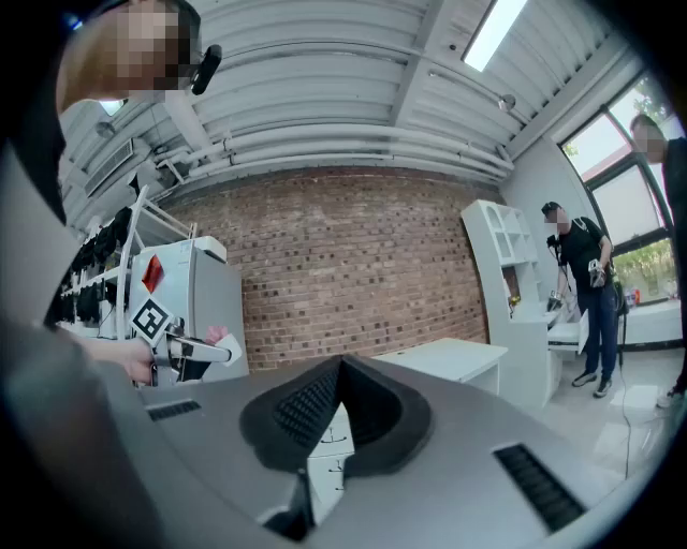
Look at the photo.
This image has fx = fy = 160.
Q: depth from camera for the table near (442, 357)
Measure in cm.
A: 85.0
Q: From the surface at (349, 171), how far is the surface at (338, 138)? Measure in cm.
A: 34.4
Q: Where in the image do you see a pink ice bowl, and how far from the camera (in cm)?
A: not visible
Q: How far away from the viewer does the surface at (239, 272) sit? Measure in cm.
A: 107.7
